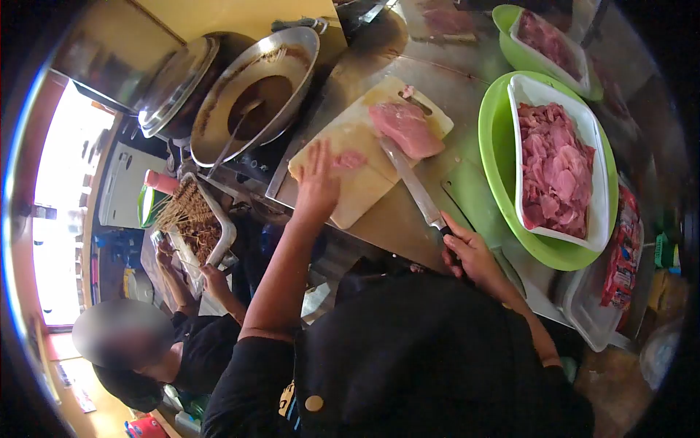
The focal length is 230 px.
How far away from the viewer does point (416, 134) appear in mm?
390

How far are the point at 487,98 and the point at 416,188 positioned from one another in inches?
8.25

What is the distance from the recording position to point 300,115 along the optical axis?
1.822ft

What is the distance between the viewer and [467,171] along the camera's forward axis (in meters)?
0.424

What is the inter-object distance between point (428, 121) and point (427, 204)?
182mm

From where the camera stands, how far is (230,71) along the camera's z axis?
0.528 metres

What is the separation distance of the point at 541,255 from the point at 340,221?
36.3 cm

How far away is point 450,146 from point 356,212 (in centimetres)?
24.7

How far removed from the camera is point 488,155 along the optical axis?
0.891ft

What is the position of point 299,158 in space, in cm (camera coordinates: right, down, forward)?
(-10.8, -14.0, 42.8)

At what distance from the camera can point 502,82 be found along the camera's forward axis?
273 mm

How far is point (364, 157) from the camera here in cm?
42.7

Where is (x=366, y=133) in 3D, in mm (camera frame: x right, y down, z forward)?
(27, -193, 431)

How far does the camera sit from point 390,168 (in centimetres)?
41.8

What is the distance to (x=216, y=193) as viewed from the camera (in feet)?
2.342

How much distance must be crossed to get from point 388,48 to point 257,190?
22.88 inches

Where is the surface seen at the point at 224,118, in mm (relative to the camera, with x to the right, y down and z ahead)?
(-404, -343, 562)
